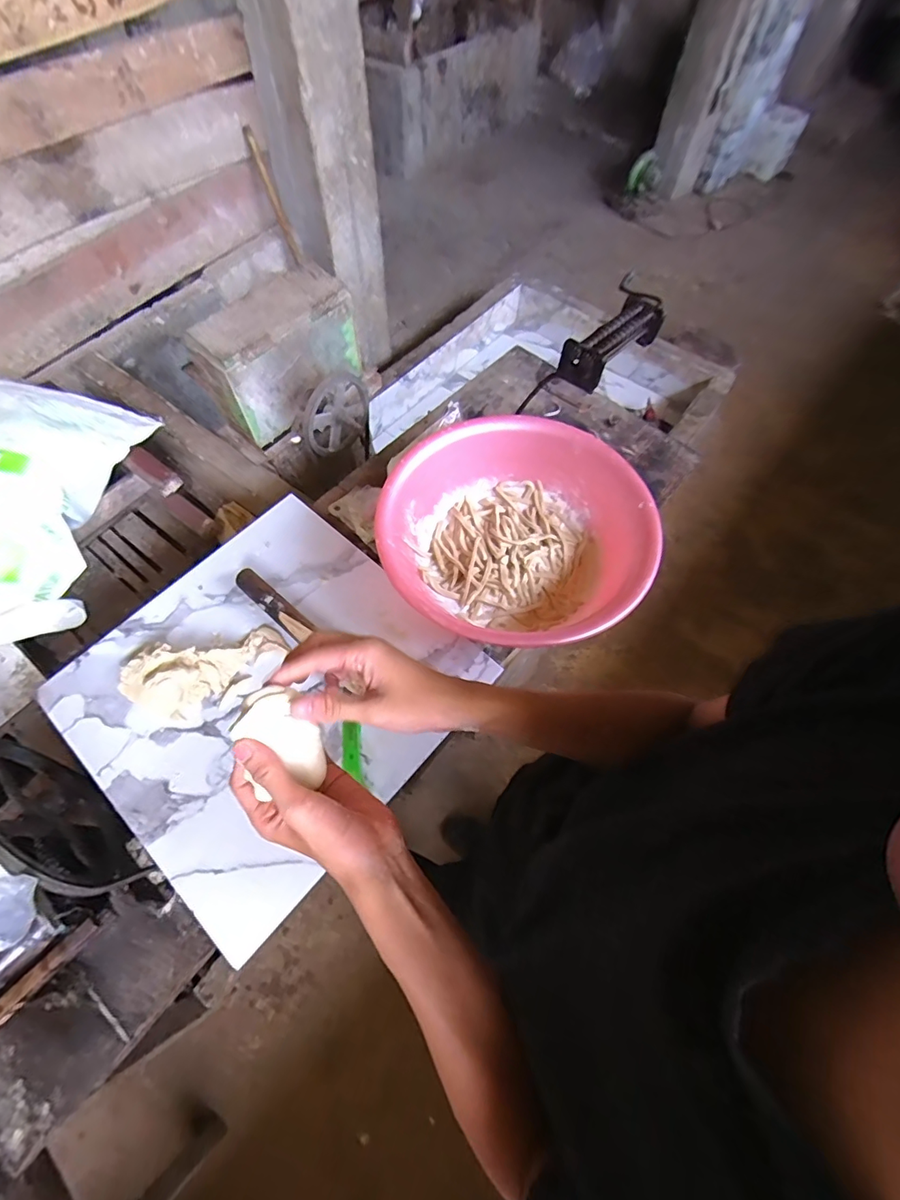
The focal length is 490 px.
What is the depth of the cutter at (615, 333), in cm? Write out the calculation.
Opposite edges: (652, 295), (570, 384)
Actual size across the view ≈ 18.4 cm
Size in pixels = √((652 − 570)² + (384 − 295)²) = 121 px
Depth = focal length × actual size ÷ size in pixels = 490 × 18.4 ÷ 121 = 74.5 cm
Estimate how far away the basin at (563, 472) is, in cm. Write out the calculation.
Opposite edges: (374, 534), (663, 536)
Actual size across the view ≈ 46.0 cm
Size in pixels = √((663 − 374)² + (536 − 534)²) = 289 px
Depth = focal length × actual size ÷ size in pixels = 490 × 46.0 ÷ 289 = 78.0 cm
